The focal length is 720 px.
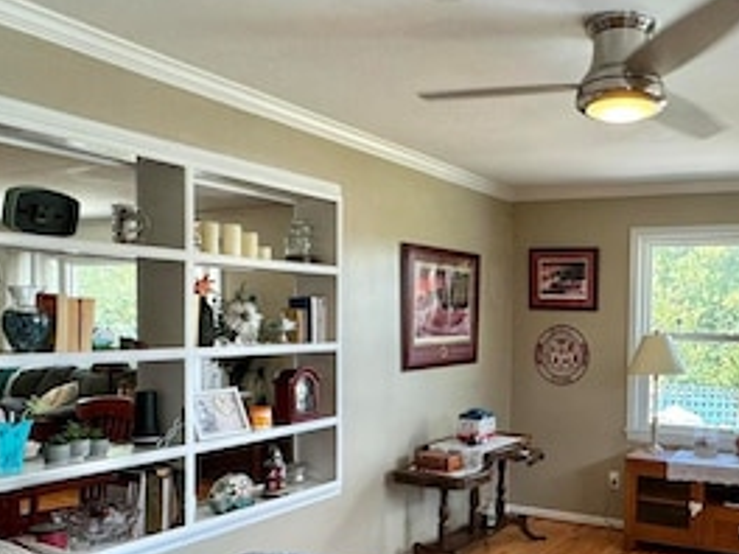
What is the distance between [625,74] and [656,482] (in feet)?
10.2

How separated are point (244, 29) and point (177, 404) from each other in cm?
145

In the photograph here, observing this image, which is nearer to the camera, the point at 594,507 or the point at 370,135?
the point at 370,135

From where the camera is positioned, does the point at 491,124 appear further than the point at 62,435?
Yes

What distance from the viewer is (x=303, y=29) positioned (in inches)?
100

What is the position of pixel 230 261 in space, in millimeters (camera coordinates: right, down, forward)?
(-518, -45, 3317)

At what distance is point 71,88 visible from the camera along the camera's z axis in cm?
282

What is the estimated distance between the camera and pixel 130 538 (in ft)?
9.51

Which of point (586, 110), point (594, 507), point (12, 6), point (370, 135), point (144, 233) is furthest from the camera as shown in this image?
point (594, 507)

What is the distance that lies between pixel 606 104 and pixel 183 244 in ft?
5.75

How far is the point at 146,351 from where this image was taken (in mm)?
2988

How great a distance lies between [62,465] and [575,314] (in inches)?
132

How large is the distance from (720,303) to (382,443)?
93.5 inches

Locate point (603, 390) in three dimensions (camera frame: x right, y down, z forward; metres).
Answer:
(1.66, 0.80, 4.79)

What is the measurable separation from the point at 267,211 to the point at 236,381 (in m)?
2.33

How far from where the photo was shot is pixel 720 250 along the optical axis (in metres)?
4.43

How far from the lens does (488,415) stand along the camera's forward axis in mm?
4470

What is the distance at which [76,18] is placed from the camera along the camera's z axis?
8.91 feet

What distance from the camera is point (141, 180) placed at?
326cm

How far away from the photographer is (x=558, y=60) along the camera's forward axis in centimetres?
252

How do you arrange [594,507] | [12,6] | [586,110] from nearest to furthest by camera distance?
1. [586,110]
2. [12,6]
3. [594,507]

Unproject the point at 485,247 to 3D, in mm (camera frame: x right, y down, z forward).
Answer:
(851, -193, 5007)
